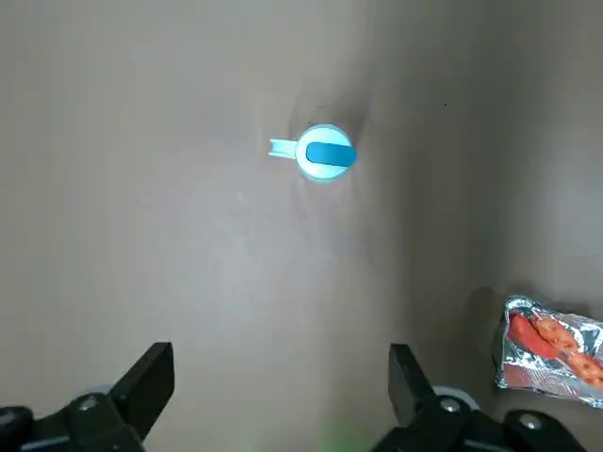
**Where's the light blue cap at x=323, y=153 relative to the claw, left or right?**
Right for the light blue cap at x=323, y=153.

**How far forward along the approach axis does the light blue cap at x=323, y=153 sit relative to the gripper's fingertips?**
Approximately 9.8 in.

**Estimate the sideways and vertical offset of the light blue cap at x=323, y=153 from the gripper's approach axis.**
Shift 1.0 in to the right and 4.1 in up.

